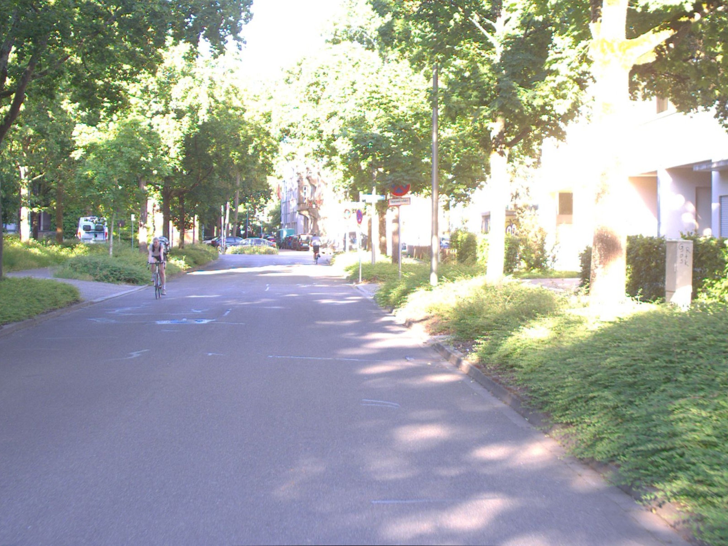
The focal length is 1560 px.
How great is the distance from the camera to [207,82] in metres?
65.2

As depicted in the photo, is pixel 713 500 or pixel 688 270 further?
pixel 688 270

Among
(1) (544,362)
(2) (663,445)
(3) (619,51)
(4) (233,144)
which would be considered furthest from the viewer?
(4) (233,144)

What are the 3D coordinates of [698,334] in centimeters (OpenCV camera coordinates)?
(245, 45, 1144)

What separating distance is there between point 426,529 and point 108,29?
28.4 m

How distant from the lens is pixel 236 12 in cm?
3302

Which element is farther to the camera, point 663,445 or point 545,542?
point 663,445

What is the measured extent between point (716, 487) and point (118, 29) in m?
28.6

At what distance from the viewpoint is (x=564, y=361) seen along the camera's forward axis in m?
14.0

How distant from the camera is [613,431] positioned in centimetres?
1100

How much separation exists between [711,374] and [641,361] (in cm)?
139

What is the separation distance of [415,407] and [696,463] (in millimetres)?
5061

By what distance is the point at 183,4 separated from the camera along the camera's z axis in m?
30.6

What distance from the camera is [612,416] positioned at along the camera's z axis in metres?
11.3

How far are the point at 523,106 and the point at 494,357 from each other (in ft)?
34.9

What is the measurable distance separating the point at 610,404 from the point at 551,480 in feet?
5.11

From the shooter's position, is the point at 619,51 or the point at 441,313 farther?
the point at 441,313

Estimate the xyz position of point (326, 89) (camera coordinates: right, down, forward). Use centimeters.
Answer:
(-137, -654, 5602)

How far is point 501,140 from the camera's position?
34.3 m

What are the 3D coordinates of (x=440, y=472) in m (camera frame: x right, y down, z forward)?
(0.51, 1.31, 10.32)

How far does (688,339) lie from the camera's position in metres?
11.3

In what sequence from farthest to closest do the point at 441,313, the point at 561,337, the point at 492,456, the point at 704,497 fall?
the point at 441,313 > the point at 561,337 > the point at 492,456 > the point at 704,497

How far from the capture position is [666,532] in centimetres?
837
